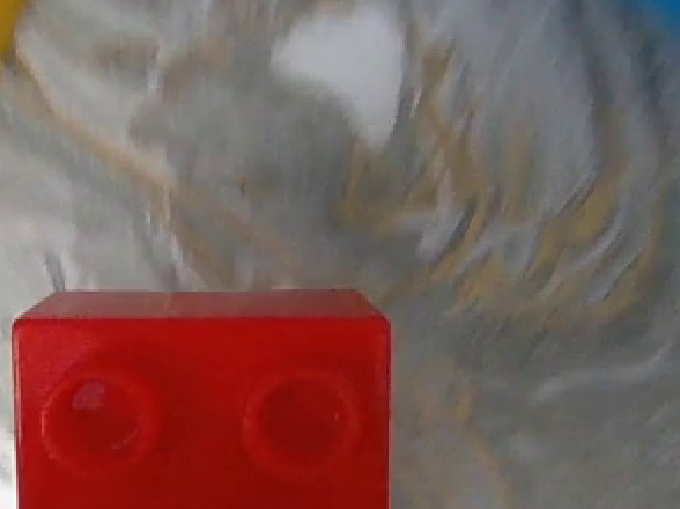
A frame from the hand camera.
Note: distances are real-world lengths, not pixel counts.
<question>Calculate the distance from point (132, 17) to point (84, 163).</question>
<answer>2.3 centimetres.</answer>
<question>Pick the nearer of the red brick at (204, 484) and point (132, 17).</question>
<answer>The red brick at (204, 484).</answer>
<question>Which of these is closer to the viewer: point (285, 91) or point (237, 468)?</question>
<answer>Point (237, 468).</answer>
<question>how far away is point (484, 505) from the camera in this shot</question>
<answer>14.0 centimetres.</answer>
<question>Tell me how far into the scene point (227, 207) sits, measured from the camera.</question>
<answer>13.7 centimetres.</answer>
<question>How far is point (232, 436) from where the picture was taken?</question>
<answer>7.3 centimetres.</answer>
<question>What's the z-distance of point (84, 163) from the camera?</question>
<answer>13.5 centimetres.</answer>
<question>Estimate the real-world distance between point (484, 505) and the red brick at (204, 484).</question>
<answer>7.8 centimetres.</answer>
